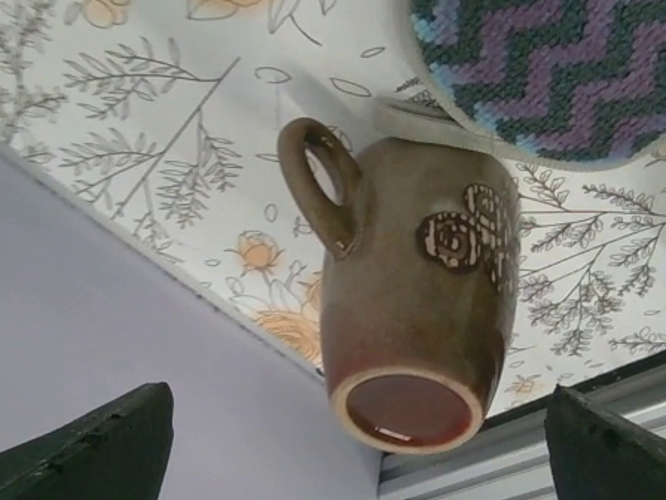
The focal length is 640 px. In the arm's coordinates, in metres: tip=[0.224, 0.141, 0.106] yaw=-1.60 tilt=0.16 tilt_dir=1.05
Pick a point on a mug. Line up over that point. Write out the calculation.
Mug: at (415, 226)
Where the gripper would land: (371, 314)
Gap right in the image ≈ 0.009 m
Gap up in the image ≈ 0.009 m
Image right, in the arm's axes = (cos(yaw), sin(yaw)) = (cos(-1.60), sin(-1.60)) = (-0.029, -1.000)
Image up, in the arm's axes = (-sin(yaw), cos(yaw)) = (1.000, -0.029)
Move = gap right × image right + gap up × image up = 0.009 × (-0.029, -1.000) + 0.009 × (1.000, -0.029) = (0.009, -0.009) m
Target = tip + move = (0.224, 0.141) + (0.009, -0.009) = (0.233, 0.132) m
Length of the move = √(0.009² + (-0.009)²) = 0.013 m
Lined up already (within 0.02 m)? 0.013 < 0.02, so yes
